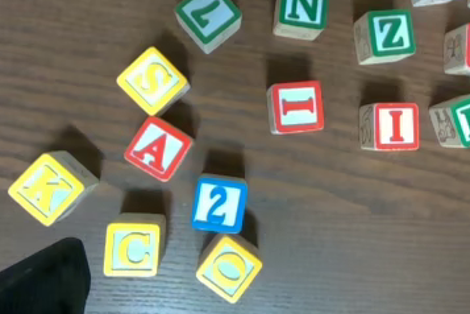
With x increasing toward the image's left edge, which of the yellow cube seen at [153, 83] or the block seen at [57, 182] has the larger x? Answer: The block.
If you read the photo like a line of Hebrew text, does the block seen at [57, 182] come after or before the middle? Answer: After.
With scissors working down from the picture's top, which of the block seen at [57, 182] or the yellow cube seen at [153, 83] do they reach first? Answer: The yellow cube.
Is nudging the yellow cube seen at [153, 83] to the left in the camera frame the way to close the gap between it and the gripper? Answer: No.
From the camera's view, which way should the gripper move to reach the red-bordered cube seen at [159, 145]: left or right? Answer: Left.
